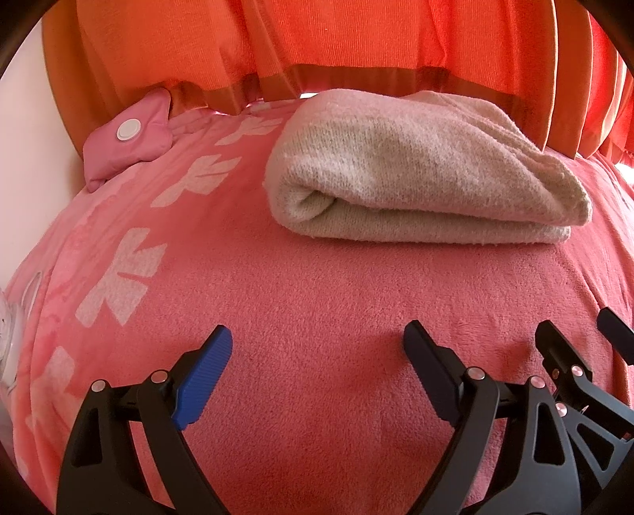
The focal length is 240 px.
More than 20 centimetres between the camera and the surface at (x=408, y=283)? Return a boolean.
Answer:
False
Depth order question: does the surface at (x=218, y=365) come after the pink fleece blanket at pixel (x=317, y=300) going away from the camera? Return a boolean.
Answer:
False
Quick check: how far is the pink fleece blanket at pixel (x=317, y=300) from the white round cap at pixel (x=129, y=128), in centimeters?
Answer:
About 46.9 centimetres
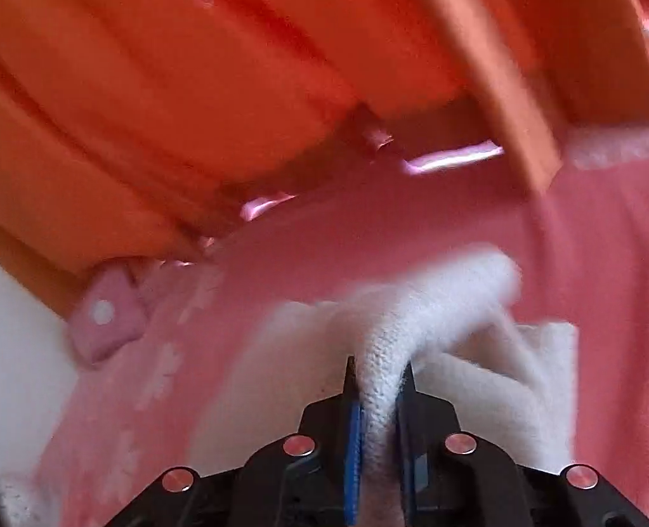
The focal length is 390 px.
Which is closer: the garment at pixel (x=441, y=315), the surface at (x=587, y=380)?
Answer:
The garment at pixel (x=441, y=315)
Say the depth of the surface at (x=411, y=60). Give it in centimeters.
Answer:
About 35.0 centimetres
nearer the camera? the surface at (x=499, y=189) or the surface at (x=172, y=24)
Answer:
The surface at (x=499, y=189)
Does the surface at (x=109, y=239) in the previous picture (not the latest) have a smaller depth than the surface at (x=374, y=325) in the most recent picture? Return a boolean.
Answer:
False
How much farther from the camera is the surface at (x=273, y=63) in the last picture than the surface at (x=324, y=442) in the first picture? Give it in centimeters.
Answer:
34.0 centimetres
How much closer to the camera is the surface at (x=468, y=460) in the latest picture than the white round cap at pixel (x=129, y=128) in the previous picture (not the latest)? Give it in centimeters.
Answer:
23.7 centimetres
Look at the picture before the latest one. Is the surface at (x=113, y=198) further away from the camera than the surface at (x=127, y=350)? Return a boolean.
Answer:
True
